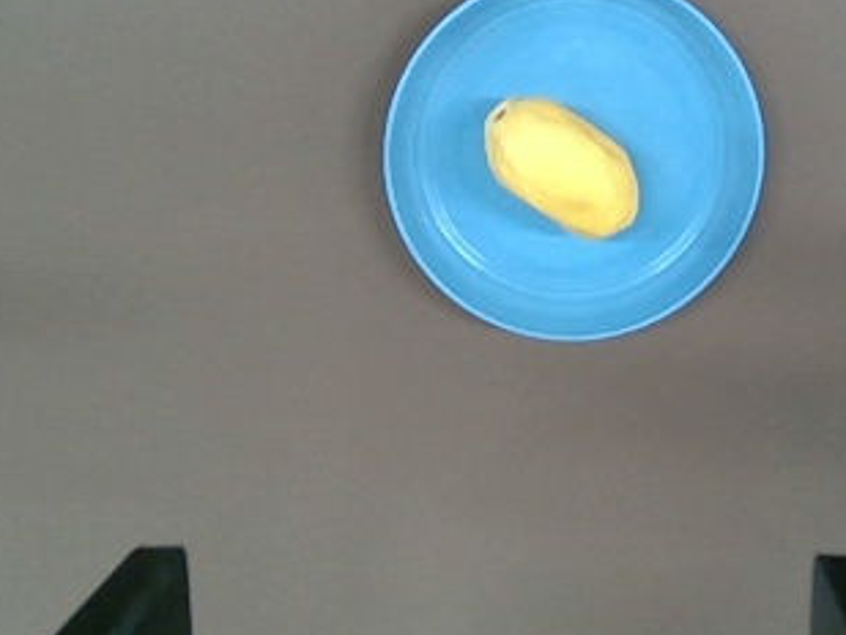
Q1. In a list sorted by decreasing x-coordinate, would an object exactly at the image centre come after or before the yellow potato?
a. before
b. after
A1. b.

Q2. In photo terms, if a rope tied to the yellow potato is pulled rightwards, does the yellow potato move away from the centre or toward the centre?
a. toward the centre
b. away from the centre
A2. b.

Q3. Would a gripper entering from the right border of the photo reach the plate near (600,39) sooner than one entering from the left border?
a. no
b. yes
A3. b.

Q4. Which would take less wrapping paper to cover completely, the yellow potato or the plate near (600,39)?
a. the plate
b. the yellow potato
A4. b.

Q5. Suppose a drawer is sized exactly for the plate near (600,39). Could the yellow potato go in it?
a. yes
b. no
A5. a.

